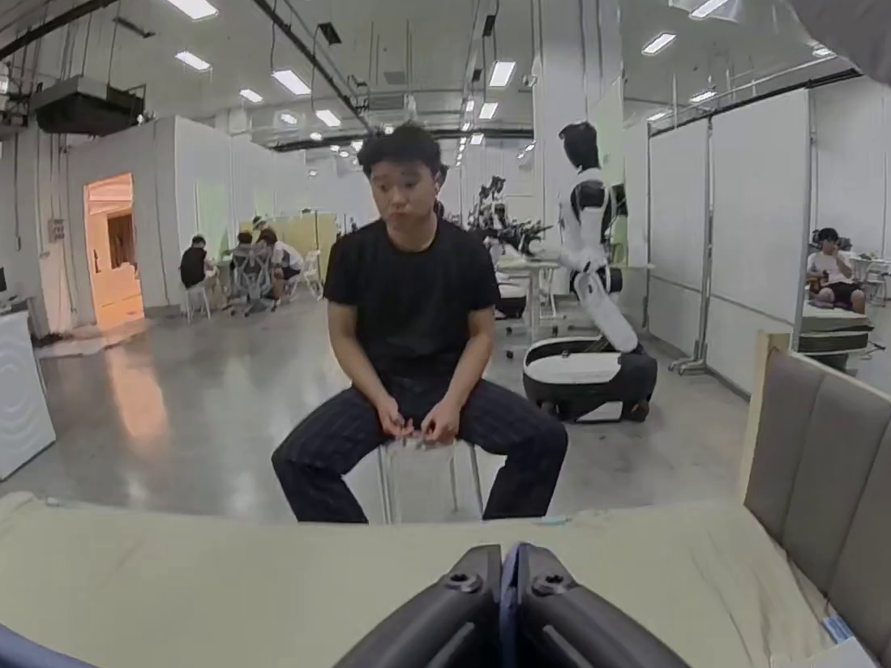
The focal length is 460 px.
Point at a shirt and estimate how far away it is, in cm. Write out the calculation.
Location: (416, 301)
Opposite edges: (331, 300), (496, 300)
Size in the image = 496 - 331 = 165 px
True size ≈ 47.3 cm
Distance = focal length · true size / size in the image = 460 · 47.3 / 165 = 131.9 cm
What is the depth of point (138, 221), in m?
5.095
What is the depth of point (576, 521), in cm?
88.0
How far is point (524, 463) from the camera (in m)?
1.194
